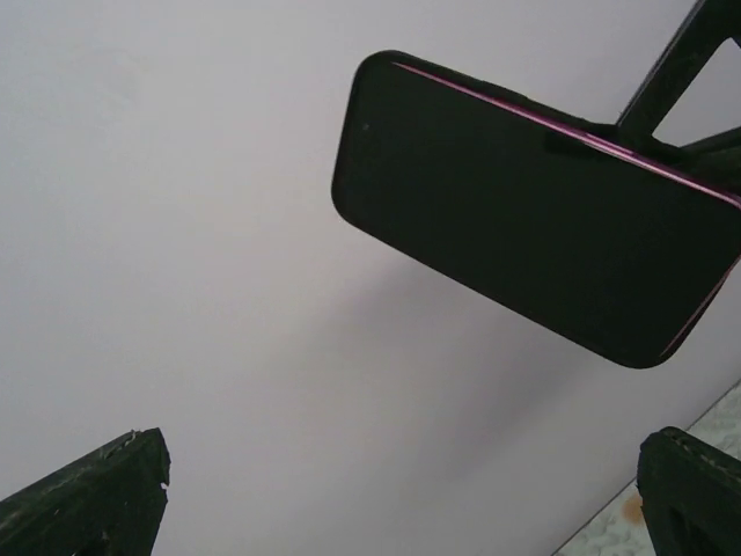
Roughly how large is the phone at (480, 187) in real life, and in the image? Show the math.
Actual size ≈ 15.1 cm
Edges: (343, 124), (713, 296)
Apparent size = √((713 - 343)² + (296 - 124)²) = 408 px
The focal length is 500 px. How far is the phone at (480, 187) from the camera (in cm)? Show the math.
Depth = focal length · actual size / apparent size = 500 · 15.1 / 408 = 18.5 cm
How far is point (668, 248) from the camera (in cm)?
16.7
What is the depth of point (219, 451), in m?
0.467
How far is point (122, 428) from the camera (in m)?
0.443
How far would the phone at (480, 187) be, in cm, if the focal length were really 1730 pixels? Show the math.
Depth = focal length · actual size / apparent size = 1730 · 15.1 / 408 = 64.0 cm
